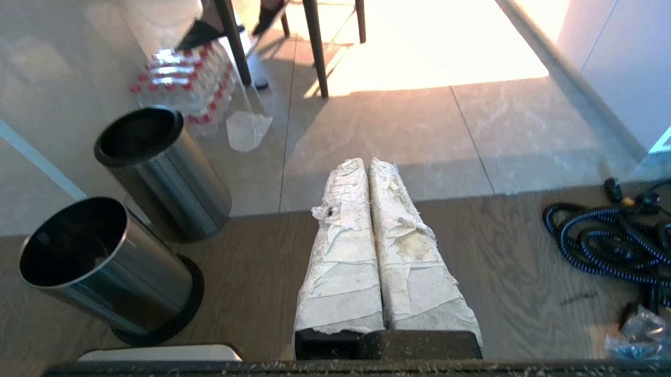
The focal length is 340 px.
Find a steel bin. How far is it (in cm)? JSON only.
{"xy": [113, 285], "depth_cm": 60.3}
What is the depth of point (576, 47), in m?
1.09
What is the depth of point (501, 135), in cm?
107.8
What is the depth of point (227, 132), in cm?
121.6
